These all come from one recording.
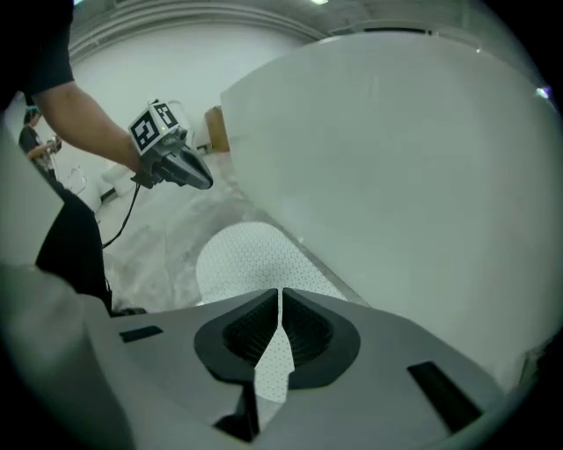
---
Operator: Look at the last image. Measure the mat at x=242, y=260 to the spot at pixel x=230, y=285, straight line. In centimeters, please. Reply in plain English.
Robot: Close to 9.9 cm.
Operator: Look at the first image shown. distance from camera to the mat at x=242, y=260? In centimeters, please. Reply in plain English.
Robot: I'd say 47.9 cm.
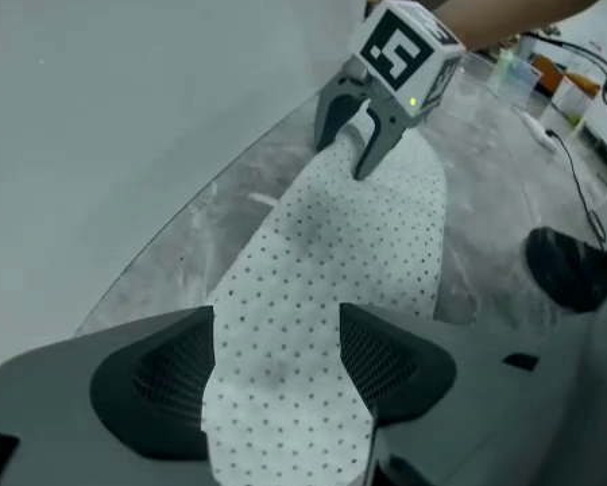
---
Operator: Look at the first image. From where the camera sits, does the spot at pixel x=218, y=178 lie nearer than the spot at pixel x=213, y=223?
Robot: No.
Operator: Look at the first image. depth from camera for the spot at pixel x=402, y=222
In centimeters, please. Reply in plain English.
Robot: Depth: 19.4 cm.
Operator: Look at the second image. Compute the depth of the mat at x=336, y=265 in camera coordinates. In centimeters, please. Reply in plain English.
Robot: Close to 21.2 cm.
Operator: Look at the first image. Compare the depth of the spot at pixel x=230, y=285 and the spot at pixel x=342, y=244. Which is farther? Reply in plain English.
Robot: The spot at pixel x=230, y=285 is farther.
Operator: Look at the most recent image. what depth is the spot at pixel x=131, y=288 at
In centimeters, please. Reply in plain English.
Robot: 18.4 cm, roughly.
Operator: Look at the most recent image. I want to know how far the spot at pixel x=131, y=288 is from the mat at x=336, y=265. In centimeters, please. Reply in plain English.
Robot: About 22.7 cm, straight-line.
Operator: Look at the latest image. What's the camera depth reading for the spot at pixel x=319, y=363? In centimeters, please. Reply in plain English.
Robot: Close to 17.2 cm.
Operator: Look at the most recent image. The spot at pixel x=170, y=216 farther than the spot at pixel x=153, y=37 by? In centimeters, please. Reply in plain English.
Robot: 13.3 cm more distance.
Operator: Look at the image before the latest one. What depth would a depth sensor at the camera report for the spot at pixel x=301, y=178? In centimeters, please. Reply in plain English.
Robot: It's 37.3 cm away.
